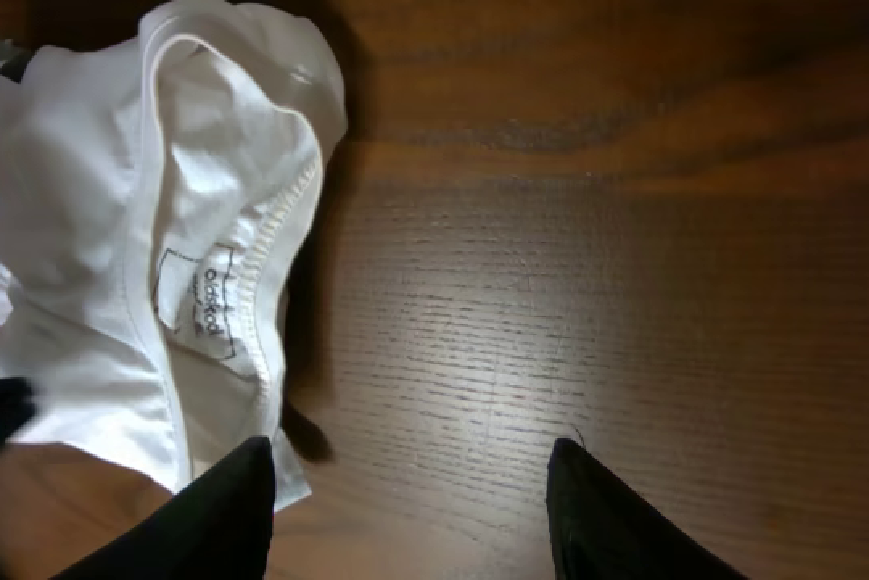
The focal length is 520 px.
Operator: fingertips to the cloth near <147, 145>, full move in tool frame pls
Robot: Left 4.1 inches, up 1.5 inches and forward 5.2 inches
